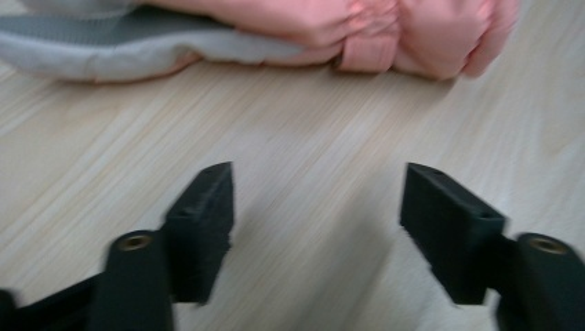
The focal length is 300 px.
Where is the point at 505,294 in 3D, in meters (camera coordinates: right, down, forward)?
(0.046, 0.028, 0.064)

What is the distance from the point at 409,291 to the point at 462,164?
2.34 inches

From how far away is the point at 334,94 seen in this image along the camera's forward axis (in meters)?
0.14

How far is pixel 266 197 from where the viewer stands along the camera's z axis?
122 mm

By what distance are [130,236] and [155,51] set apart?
87 millimetres

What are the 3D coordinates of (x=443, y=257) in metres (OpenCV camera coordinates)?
(0.039, 0.023, 0.076)

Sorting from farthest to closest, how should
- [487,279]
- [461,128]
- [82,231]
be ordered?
[461,128] > [82,231] > [487,279]

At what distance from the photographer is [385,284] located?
0.360 ft

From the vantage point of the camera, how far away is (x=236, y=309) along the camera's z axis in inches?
4.16

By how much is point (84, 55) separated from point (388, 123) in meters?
0.13

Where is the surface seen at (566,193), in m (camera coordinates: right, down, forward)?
(0.115, 0.012, 0.125)

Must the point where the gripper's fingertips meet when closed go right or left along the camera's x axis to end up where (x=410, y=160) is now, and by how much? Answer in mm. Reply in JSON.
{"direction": "right", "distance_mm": 41}

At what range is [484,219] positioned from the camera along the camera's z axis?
0.214 ft

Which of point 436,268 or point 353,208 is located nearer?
point 436,268

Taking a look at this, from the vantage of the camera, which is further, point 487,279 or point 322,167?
point 322,167

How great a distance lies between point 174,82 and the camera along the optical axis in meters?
0.14

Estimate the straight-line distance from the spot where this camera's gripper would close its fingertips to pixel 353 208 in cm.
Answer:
1.9

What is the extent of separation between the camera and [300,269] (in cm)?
11.1

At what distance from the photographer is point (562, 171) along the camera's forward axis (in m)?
0.13

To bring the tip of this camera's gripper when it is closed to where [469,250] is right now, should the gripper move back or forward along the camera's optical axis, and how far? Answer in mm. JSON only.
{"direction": "back", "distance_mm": 46}

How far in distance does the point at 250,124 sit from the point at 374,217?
0.07m

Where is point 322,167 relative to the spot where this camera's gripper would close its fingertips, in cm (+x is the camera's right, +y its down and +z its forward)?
(0.3, -0.7, 1.4)

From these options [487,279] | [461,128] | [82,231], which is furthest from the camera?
[461,128]

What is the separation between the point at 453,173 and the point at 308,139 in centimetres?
6.4

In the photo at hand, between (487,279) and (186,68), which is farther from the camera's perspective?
(186,68)

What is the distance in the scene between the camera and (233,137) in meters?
0.13

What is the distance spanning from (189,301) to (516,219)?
0.411 ft
